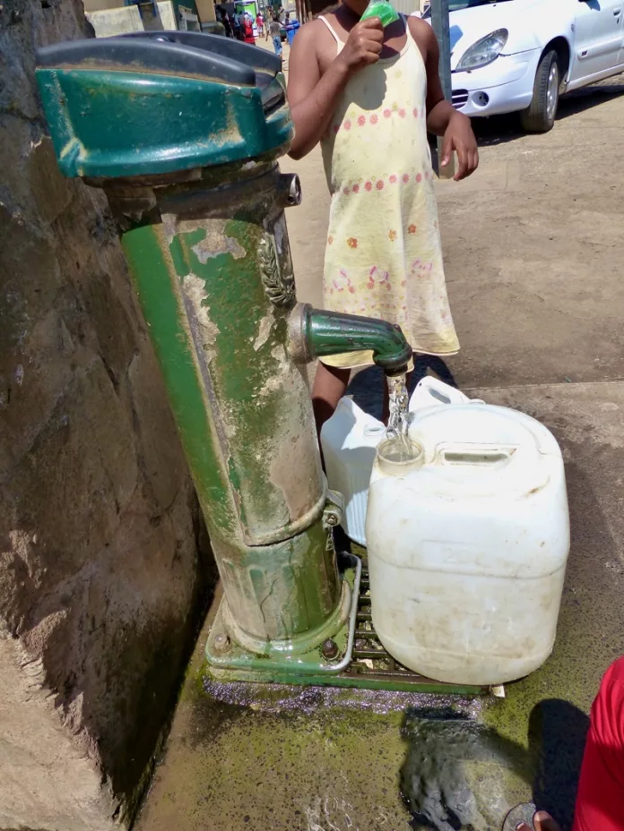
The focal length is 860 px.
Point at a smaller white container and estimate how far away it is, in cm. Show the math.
Location: (362, 445)
Opposite edges: (335, 490), (427, 375)
Size in pixels = √((427 - 335)² + (490 - 375)²) = 147 px
Physical size ≈ 25.4 cm
Distance = focal length · physical size / size in pixels = 860 · 25.4 / 147 = 148.6 cm
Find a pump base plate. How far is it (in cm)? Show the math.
Location: (325, 672)
Opposite edges: (206, 653), (499, 690)
Size in pixels = √((499 - 206)² + (690 - 653)²) = 295 px
Physical size ≈ 45.5 cm
Distance = focal length · physical size / size in pixels = 860 · 45.5 / 295 = 132.6 cm
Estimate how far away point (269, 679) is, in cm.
133.2
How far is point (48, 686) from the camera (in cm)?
105.1
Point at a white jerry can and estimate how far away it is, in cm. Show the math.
Location: (468, 544)
Opposite edges: (460, 681), (476, 402)
Size in pixels = √((476 - 460)² + (681 - 402)²) = 279 px
Physical size ≈ 37.5 cm
Distance = focal length · physical size / size in pixels = 860 · 37.5 / 279 = 115.6 cm
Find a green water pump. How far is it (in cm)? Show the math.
Location: (225, 319)
Opposite edges: (149, 32), (315, 677)
Size in pixels = √((315 - 149)² + (677 - 32)²) = 666 px
Physical size ≈ 81.4 cm
Distance = focal length · physical size / size in pixels = 860 · 81.4 / 666 = 105.1 cm
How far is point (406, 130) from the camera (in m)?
1.37
